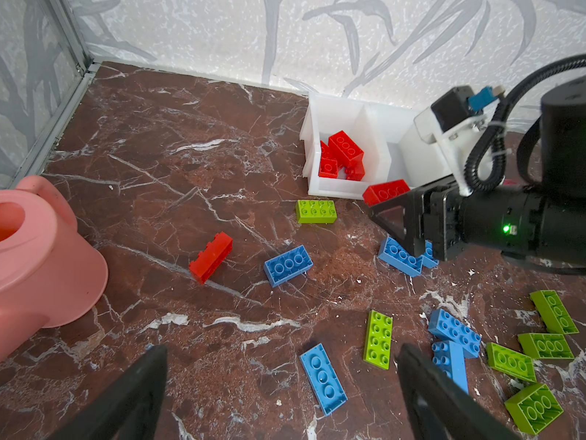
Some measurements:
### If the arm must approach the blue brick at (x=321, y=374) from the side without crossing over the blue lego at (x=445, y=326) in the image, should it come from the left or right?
Left.

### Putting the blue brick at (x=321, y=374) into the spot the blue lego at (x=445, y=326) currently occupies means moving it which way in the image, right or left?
Right.

